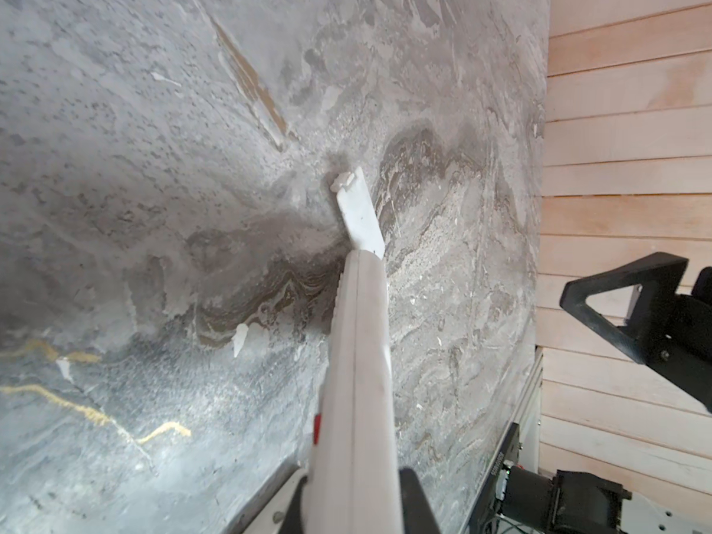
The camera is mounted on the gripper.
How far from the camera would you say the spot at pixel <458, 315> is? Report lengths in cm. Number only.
37.7
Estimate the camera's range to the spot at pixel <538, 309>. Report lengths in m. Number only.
0.778
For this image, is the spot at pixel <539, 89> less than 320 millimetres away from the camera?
No
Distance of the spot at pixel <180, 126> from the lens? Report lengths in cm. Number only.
13.6
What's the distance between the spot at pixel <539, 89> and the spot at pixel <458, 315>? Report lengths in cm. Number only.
37.5
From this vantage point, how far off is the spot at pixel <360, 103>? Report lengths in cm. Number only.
21.9
